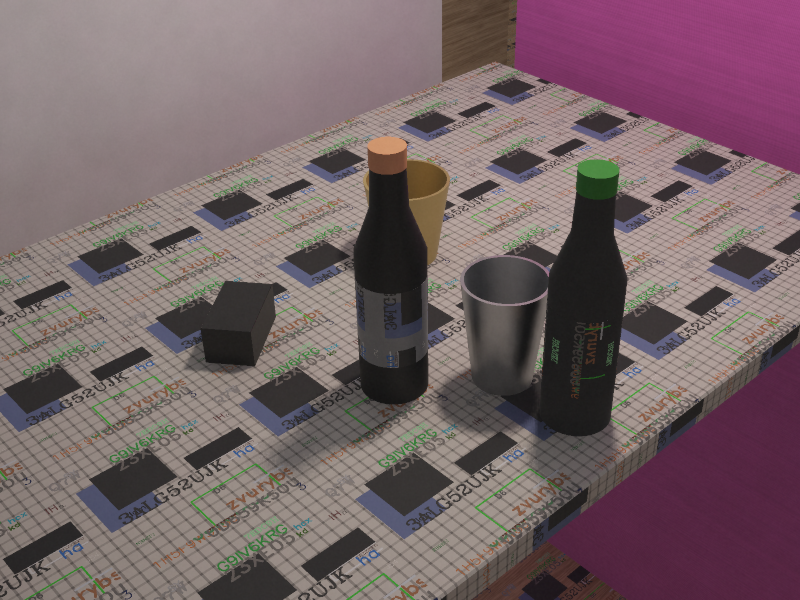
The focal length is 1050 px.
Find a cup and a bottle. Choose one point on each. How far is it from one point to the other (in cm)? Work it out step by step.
Cup: pixel (504, 326), depth ≈ 85.9 cm
Bottle: pixel (585, 310), depth ≈ 79.6 cm
Offset across the image ≈ 5.7 cm
Depth offset = 85.9 - 79.6 = 6.3 cm
Straight-line distance = √(offset across the image² + depth offset²) = √(5.7² + 6.3²) = 8.5 cm
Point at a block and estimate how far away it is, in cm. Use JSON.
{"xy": [238, 323], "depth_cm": 94.2}
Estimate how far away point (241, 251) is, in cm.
111.5
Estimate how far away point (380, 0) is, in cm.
149.6
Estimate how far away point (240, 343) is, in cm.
94.0
